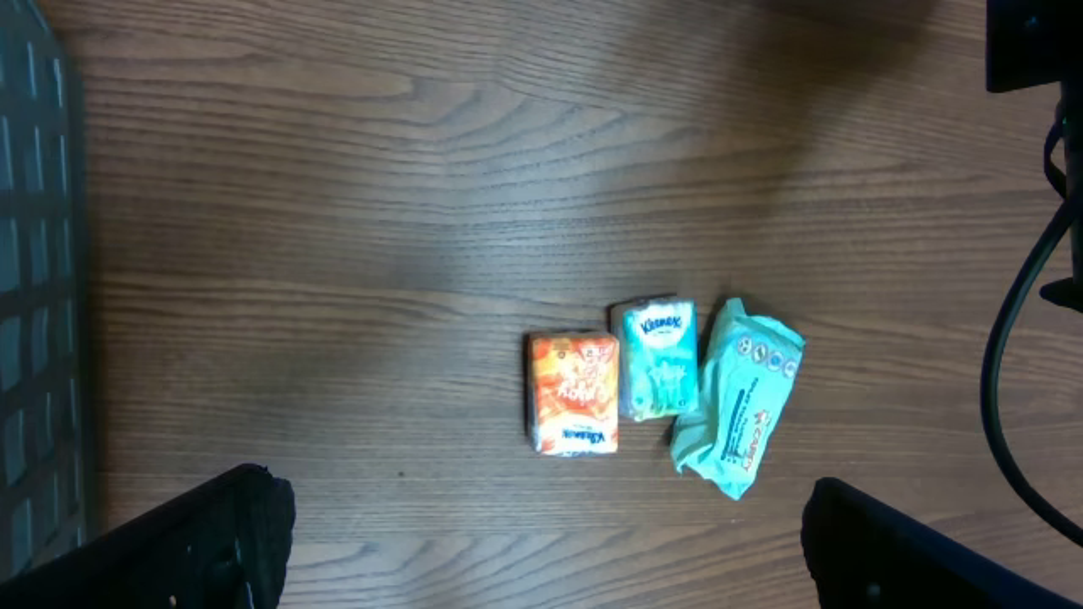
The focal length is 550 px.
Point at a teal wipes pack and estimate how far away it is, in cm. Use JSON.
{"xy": [757, 349], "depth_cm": 36.8}
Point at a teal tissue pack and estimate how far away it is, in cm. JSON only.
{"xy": [652, 323], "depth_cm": 34.0}
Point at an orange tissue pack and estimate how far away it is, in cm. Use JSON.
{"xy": [572, 361], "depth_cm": 32.8}
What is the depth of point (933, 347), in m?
0.44
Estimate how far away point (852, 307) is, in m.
0.41
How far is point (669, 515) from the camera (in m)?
0.40
